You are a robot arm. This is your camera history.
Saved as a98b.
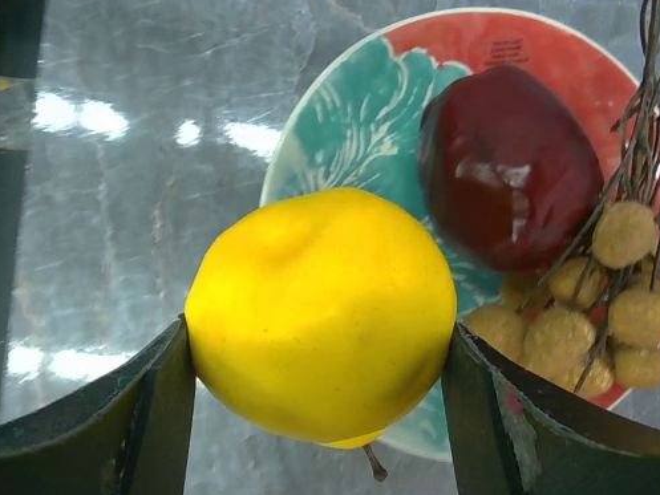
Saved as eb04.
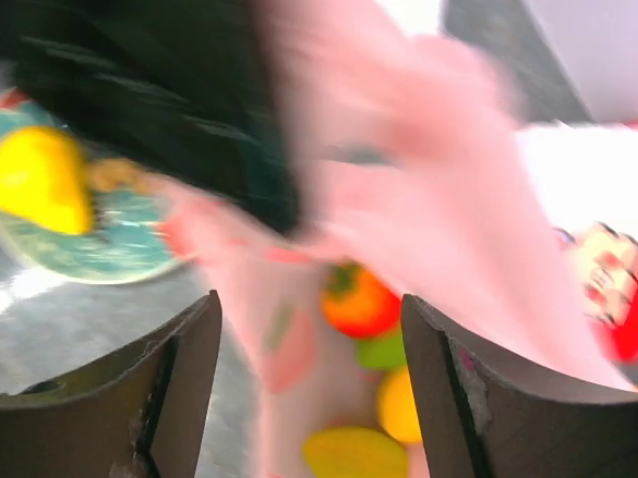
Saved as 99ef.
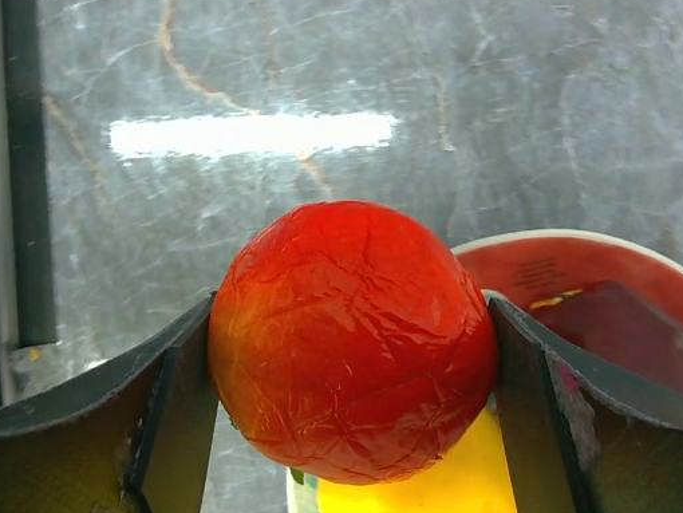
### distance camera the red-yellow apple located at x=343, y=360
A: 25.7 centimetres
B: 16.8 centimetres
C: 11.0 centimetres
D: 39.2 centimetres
C

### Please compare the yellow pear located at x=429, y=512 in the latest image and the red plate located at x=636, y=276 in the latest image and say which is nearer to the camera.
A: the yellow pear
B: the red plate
A

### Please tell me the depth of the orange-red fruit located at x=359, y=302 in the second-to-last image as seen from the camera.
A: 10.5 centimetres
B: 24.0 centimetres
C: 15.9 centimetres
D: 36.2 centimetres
D

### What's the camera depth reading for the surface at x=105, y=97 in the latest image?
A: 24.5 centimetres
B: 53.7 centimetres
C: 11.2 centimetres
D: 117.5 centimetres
A

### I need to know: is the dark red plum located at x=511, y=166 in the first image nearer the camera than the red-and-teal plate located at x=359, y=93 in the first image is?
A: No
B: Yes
B

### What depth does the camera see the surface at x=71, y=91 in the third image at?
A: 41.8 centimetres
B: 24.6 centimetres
B

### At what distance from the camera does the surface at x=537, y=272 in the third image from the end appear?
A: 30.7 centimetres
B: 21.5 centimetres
B

